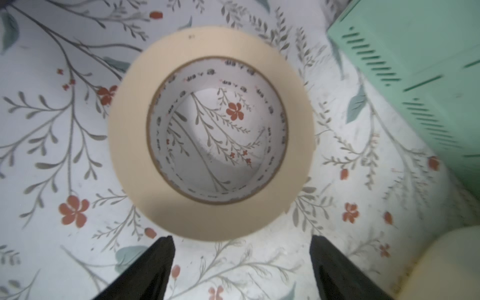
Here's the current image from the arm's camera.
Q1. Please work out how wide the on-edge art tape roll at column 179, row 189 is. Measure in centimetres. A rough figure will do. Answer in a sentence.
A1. The on-edge art tape roll at column 179, row 189 measures 12 centimetres across.

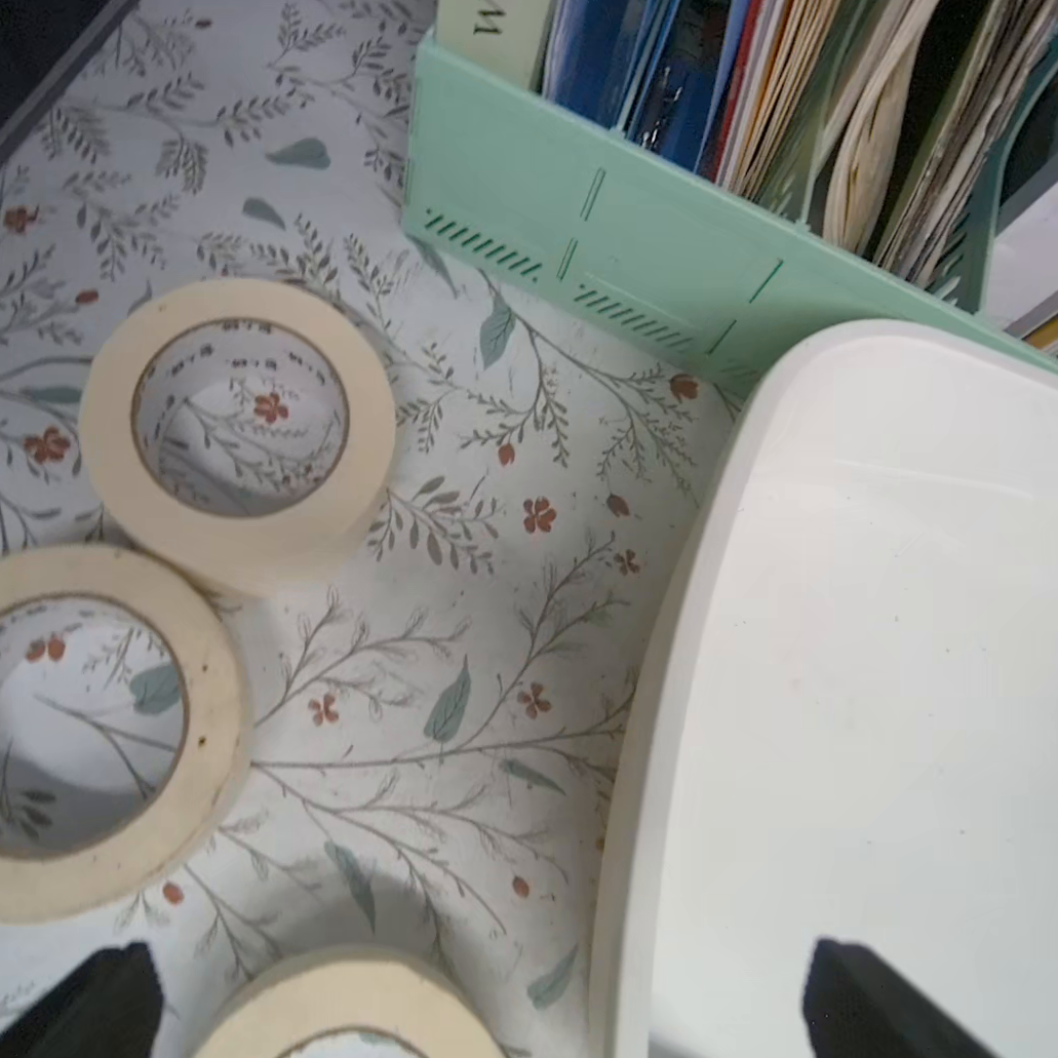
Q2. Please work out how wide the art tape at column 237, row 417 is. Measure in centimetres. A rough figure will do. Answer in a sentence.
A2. The art tape at column 237, row 417 measures 11 centimetres across.

